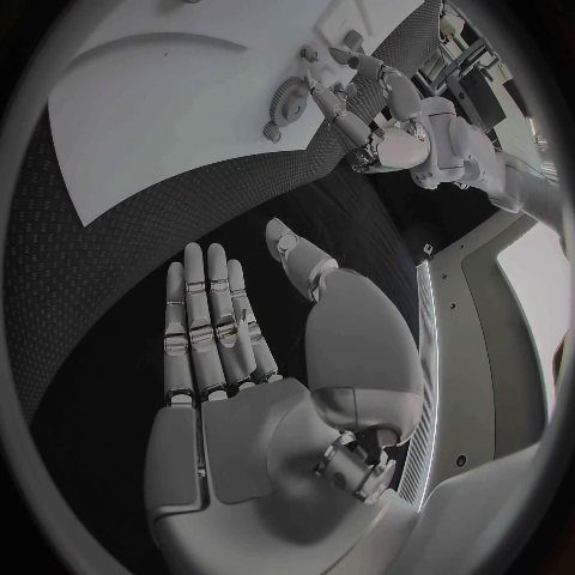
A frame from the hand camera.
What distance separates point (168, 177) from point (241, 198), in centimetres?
17.4 centimetres
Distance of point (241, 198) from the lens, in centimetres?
28.9 centimetres
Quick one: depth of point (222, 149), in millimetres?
157 millimetres
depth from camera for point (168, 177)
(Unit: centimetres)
12.6 centimetres
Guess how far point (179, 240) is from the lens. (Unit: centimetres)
22.4 centimetres
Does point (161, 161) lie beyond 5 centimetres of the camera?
Yes
